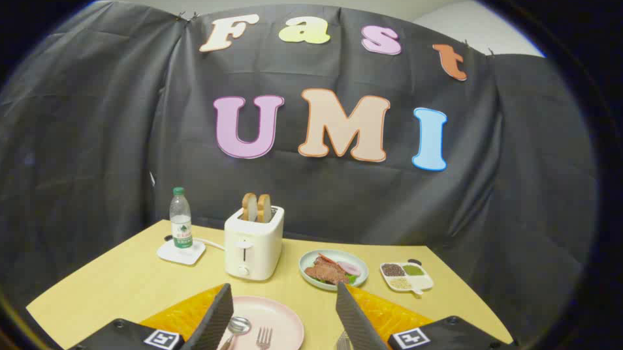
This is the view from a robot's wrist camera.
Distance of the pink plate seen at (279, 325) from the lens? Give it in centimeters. 30.6 centimeters.
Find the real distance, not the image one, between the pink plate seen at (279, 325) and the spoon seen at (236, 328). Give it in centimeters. 8.5 centimeters.
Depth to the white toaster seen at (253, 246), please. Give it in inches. 17.2 inches.
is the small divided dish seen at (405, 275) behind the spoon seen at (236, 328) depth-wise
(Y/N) Y.
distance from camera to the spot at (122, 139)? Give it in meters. 0.634 meters.
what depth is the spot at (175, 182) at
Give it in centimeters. 81.3 centimeters.
